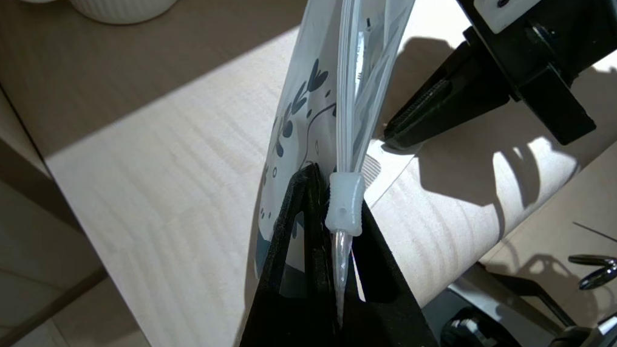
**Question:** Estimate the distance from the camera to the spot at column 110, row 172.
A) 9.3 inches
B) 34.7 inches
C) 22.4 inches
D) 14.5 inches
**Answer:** A

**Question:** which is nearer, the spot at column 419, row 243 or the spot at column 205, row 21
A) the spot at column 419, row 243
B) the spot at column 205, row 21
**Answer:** A

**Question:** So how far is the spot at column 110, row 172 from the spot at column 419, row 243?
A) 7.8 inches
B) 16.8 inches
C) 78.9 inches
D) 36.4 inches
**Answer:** A

